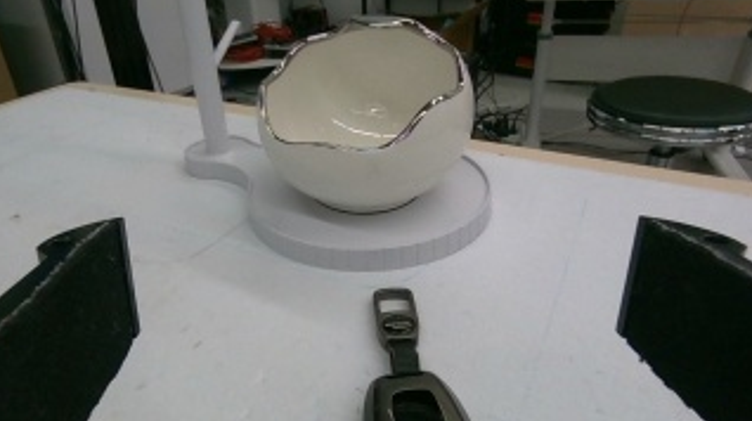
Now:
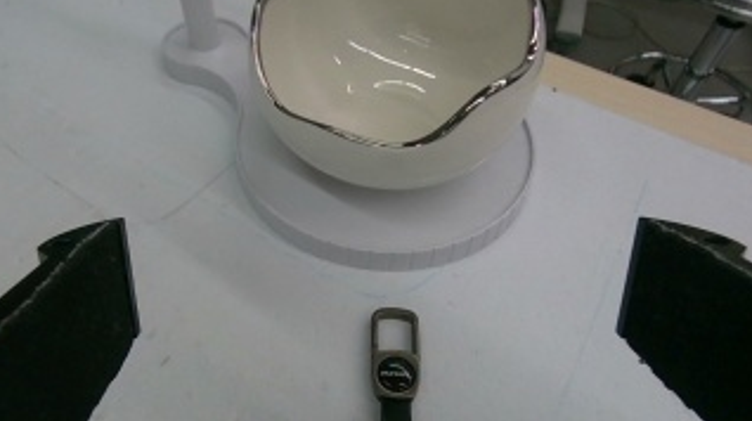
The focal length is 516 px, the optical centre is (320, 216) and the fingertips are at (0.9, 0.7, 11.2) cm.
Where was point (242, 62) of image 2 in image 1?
[250, 157]
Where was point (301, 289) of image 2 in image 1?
[311, 288]
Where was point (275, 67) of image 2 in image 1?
[278, 124]
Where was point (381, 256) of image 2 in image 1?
[375, 253]
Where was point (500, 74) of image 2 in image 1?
[437, 95]
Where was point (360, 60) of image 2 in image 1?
[339, 131]
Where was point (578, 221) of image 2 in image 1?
[535, 227]
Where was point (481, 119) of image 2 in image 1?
[430, 126]
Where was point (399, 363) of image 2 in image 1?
[400, 317]
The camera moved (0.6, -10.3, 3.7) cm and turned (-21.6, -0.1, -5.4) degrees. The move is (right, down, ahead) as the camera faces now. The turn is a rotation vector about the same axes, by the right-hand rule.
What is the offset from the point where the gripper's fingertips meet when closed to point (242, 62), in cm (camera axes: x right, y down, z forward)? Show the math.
In image 1: (250, 157)
Lens distortion: small
Without the rotation = (250, 157) rotated by (21.6, 0.1, 5.4) degrees = (259, -67)
Shift in y = -67 - 62 = -129 px
Pixels from centre = -67 - 216 = -283 px
Depth = (focal length * move down - pixels from centre * move ahead) / shift = (516 * (-10.3) - (-283) * 3.7) / (-129) = (-5314.8 - (-1047.1)) / (-129) = -4267.7 / (-129) = 33.1 cm
Right of the camera = (x - centre x) * depth / focal length = (242 - 320) * 33.1 / 516 = -5.0 cm
Down from the camera = (y - centre y) * depth / focal length = (62 - 216) * 33.1 / 516 = -9.9 cm
Offset = (right, down, depth) - fingertips = (-5.0, -9.9, 33.1) - (0.9, 0.7, 11.2) = (-5.9, -10.6, 21.9) cm
Between the fingers? no
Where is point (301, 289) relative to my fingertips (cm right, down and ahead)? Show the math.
In image 1: (311, 288)
Lens distortion: small
Without the rotation = (311, 288) rotated by (21.6, 0.1, 5.4) degrees = (314, 90)
Shift in y = 90 - 289 = -199 px
Pixels from centre = 90 - 216 = -126 px
Depth = (focal length * move down - pixels from centre * move ahead) / shift = (516 * (-10.3) - (-126) * 3.7) / (-199) = (-5314.8 - (-466.2)) / (-199) = -4848.6 / (-199) = 24.4 cm
Right of the camera = (x - centre x) * depth / focal length = (301 - 320) * 24.4 / 516 = -0.9 cm
Down from the camera = (y - centre y) * depth / focal length = (289 - 216) * 24.4 / 516 = 3.5 cm
Offset = (right, down, depth) - fingertips = (-0.9, 3.5, 24.4) - (0.9, 0.7, 11.2) = (-1.8, 2.8, 13.2) cm
Between the fingers? no
